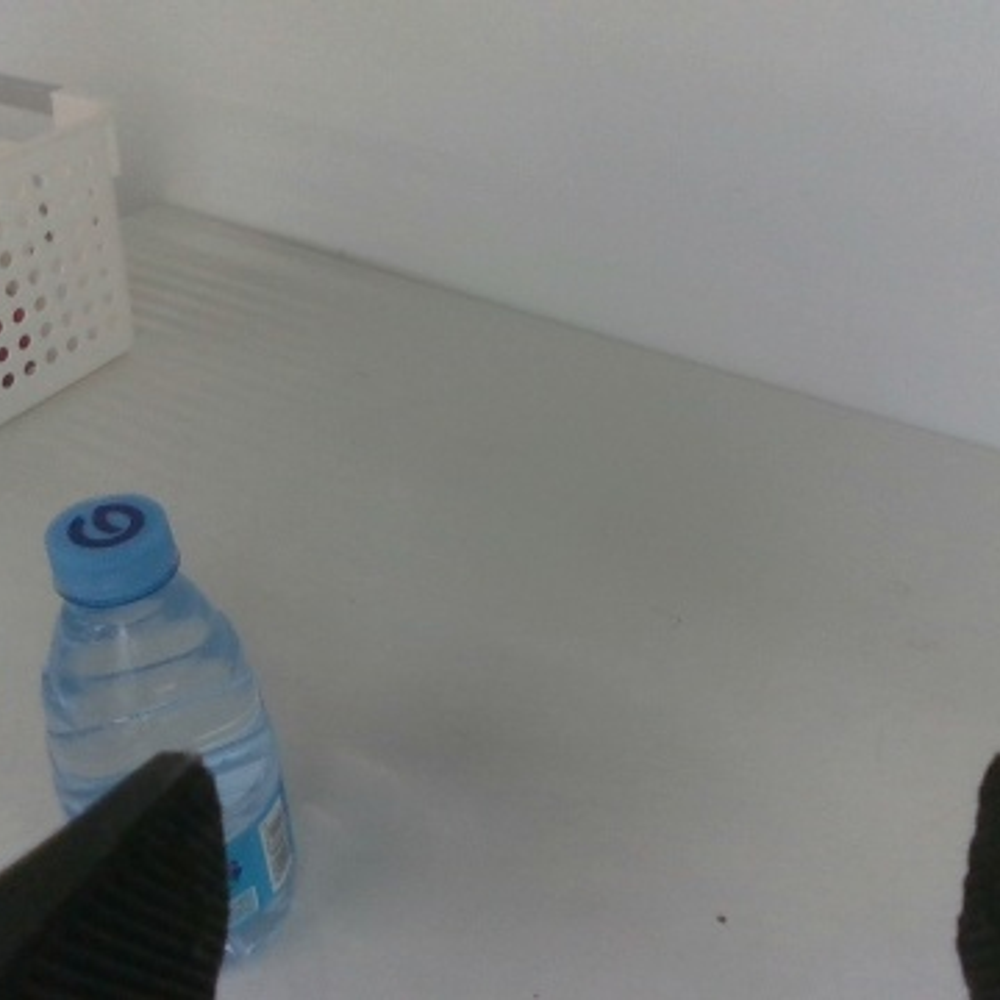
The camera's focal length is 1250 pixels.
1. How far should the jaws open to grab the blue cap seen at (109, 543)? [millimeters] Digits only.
29
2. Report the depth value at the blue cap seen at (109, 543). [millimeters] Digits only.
321
